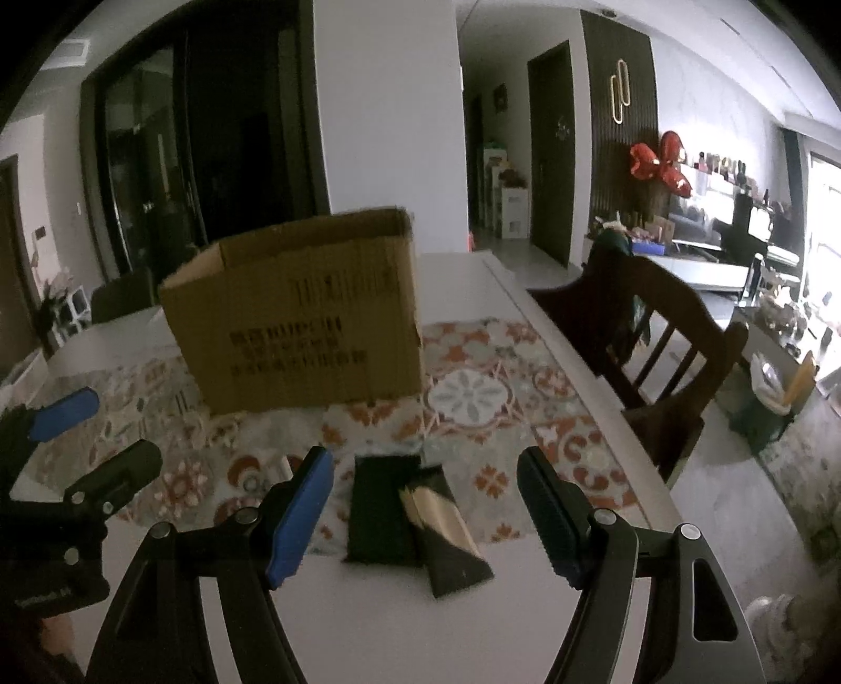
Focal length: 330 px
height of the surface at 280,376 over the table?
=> Its height is 42 mm.
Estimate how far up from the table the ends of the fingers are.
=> I'd estimate 100 mm.
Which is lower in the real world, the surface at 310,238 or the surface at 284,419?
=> The surface at 284,419 is lower.
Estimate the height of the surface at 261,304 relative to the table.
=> Its height is 116 mm.
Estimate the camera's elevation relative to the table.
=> It's 205 mm up.
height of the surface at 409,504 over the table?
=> Its height is 17 mm.
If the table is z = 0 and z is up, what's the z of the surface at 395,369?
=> It's 35 mm up.
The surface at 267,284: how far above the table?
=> It's 132 mm up.
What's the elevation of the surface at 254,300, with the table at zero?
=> Its height is 120 mm.
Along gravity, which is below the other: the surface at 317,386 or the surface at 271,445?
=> It's the surface at 271,445.
